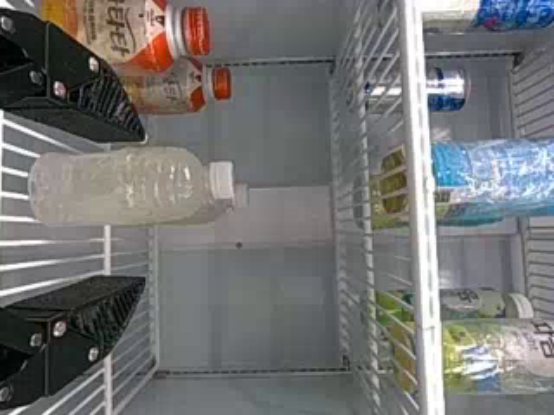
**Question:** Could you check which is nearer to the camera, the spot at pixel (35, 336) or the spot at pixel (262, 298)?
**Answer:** The spot at pixel (35, 336).

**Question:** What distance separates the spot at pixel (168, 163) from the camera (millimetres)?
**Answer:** Around 286 mm.

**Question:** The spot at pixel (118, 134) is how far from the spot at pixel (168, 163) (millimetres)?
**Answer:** Around 120 mm.

